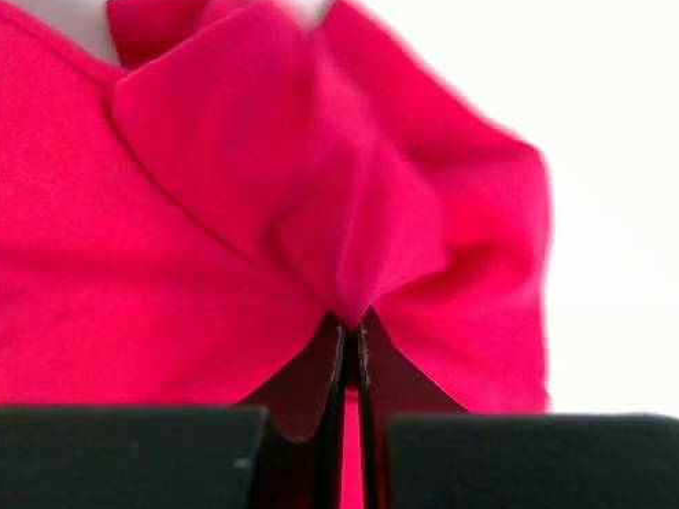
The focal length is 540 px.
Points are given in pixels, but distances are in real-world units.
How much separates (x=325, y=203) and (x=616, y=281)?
5.48 inches

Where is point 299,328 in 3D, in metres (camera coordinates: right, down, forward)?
(-0.012, 0.023, 0.170)

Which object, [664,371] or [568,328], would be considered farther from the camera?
[664,371]

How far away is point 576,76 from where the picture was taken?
0.187m

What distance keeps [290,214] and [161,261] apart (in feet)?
0.135

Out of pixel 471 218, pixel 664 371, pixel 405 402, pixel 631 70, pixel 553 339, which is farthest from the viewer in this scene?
pixel 664 371

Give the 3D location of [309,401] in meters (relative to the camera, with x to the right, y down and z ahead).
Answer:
(-0.005, 0.022, 0.082)

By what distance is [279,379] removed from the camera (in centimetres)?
9.2

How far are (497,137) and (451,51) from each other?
1.25 inches

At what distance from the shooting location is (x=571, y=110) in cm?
19.0

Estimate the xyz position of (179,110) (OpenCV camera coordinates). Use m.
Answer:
(-0.044, -0.039, 0.148)

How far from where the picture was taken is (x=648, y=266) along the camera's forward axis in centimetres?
22.3

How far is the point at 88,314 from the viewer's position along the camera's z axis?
161mm

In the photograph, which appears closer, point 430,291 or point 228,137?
point 228,137

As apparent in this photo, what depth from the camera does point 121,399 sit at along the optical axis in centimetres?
16.9

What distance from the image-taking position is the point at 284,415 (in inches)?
2.95

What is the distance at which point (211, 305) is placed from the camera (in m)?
0.167

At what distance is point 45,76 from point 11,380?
0.088 meters

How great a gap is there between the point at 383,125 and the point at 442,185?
2.6cm

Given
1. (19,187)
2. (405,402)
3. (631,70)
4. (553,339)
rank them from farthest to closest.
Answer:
(553,339)
(631,70)
(19,187)
(405,402)

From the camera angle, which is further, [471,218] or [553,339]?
[553,339]

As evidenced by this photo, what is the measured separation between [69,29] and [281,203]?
0.072 metres

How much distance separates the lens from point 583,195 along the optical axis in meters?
0.203
